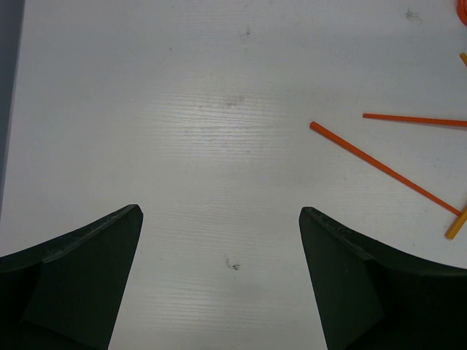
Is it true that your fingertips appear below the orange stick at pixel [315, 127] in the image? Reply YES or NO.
YES
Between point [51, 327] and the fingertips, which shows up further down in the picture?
point [51, 327]
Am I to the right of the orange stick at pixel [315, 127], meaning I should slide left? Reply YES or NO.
NO
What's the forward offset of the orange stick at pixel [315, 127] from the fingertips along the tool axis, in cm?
approx. 16.9 centimetres
